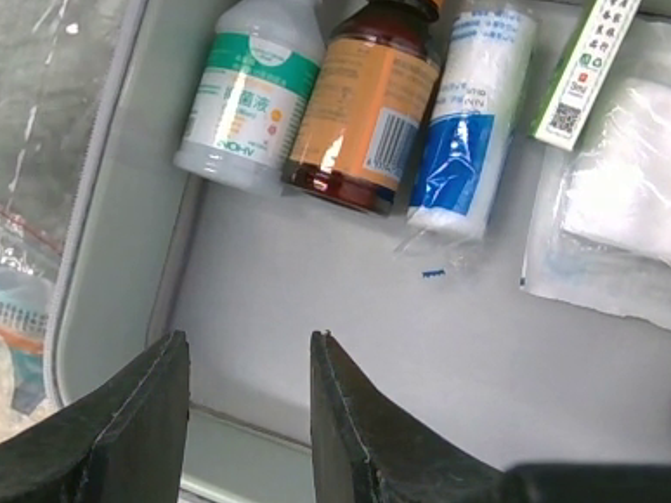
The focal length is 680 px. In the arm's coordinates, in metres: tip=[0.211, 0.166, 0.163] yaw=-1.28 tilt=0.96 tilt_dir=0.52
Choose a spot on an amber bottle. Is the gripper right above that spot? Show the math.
Amber bottle: pixel (380, 71)
Where the gripper would land: (369, 322)
Offset right in the image ~ 0.012 m
Offset up in the image ~ 0.091 m
Image right, in the arm's axes = (cos(yaw), sin(yaw)) = (cos(-1.28), sin(-1.28)) = (0.287, -0.958)
Image up, in the arm's axes = (-sin(yaw), cos(yaw)) = (0.958, 0.287)
Move = offset right * image right + offset up * image up = 0.012 * (0.287, -0.958) + 0.091 * (0.958, 0.287) = (0.091, 0.015) m
Target = tip + move = (0.211, 0.166) + (0.091, 0.015) = (0.302, 0.181) m
Distance to move = sqrt(0.091**2 + 0.015**2) = 0.092 m
Lined up (within 0.02 m)? 0.092 >= 0.02, so no
